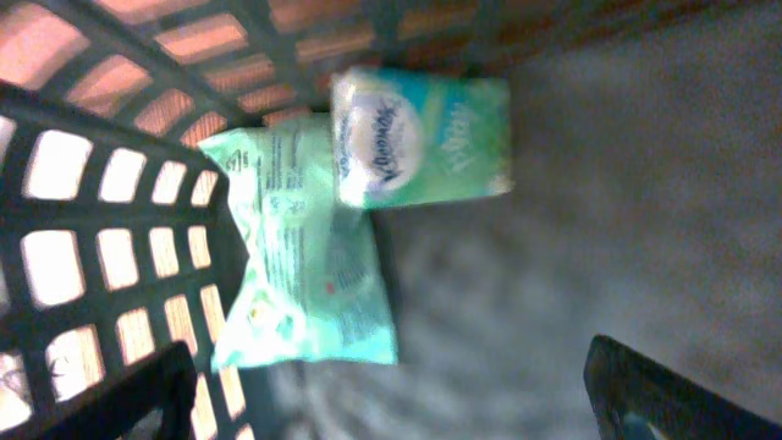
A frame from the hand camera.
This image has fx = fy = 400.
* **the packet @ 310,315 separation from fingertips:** 8.0 centimetres
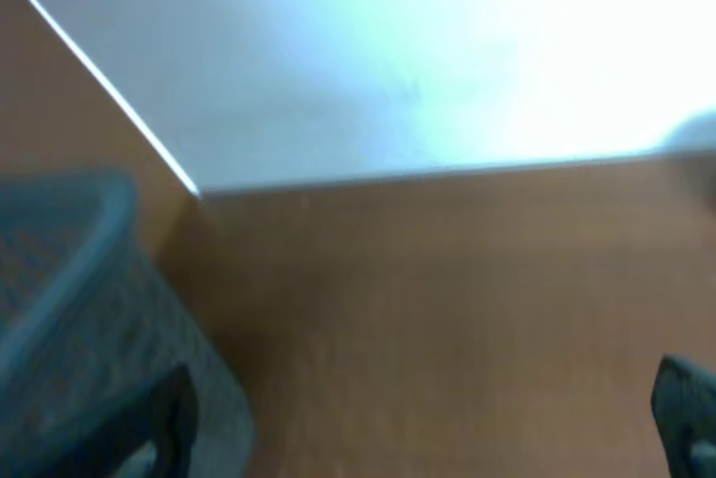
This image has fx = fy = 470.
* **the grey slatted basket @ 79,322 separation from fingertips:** 22.9 centimetres
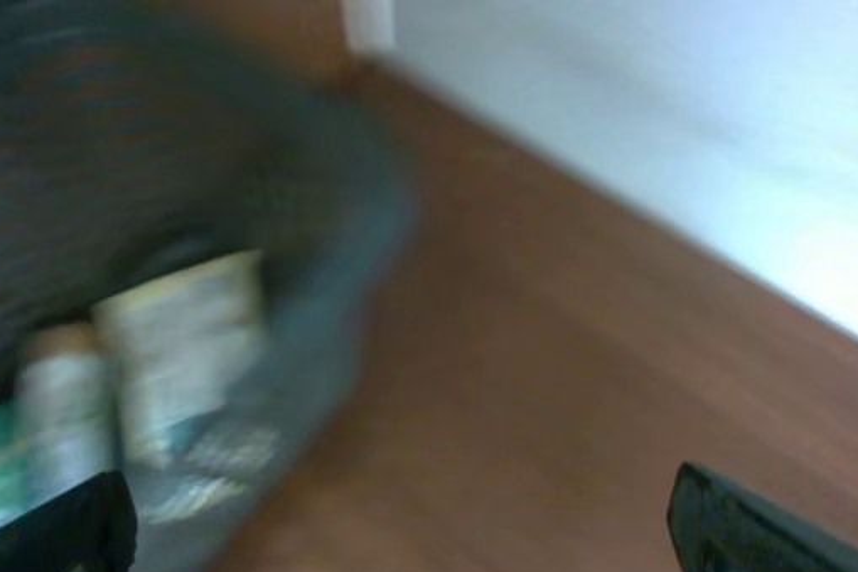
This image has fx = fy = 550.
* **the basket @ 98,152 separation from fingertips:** 40.1 centimetres
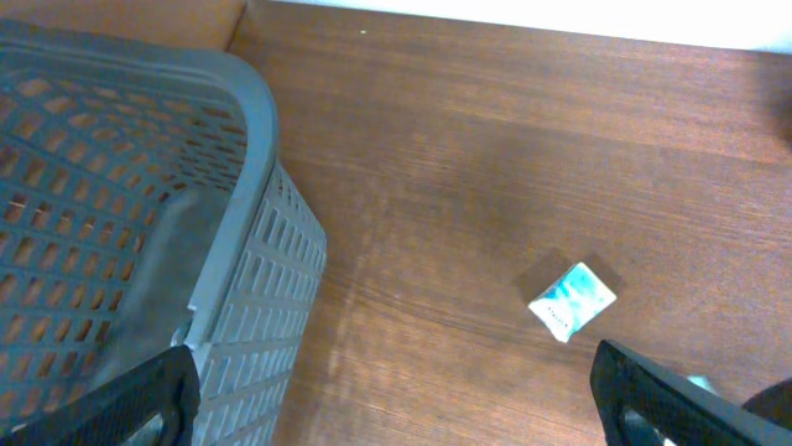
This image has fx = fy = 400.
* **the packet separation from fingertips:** 38.0 centimetres
